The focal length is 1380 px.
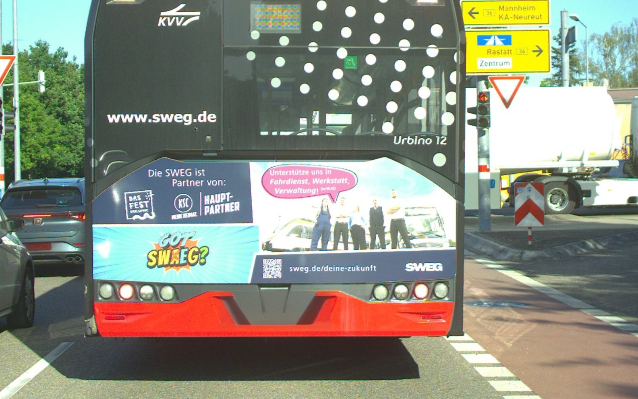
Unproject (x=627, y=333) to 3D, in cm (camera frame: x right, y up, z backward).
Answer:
(290, -125, -1300)

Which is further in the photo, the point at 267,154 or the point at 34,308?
the point at 34,308

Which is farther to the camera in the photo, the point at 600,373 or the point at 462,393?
the point at 600,373

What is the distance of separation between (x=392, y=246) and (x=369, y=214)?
0.26m

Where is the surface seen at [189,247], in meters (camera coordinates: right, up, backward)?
(-0.85, -0.31, -9.06)

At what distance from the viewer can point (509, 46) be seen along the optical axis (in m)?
30.7

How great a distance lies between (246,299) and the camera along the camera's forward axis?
912 centimetres

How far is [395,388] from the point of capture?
9.73 meters

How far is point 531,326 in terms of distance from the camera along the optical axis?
44.4 ft

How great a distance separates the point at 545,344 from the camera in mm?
12083

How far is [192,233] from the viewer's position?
907cm

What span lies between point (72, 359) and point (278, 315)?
261 centimetres

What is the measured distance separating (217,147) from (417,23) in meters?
1.53

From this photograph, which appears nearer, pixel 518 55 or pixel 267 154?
pixel 267 154

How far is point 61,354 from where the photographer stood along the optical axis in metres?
11.4

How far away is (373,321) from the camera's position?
9086mm

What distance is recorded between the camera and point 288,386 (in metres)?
9.48

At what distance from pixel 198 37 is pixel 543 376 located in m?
3.61

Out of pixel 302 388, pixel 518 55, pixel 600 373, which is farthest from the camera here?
pixel 518 55

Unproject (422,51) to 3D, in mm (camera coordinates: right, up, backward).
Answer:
(682, 972, -9112)

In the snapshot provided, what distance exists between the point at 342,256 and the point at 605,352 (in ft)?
11.8

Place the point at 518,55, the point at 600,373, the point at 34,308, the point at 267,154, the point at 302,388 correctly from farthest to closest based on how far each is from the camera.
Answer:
the point at 518,55, the point at 34,308, the point at 600,373, the point at 302,388, the point at 267,154

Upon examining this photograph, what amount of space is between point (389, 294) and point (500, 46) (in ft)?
72.9
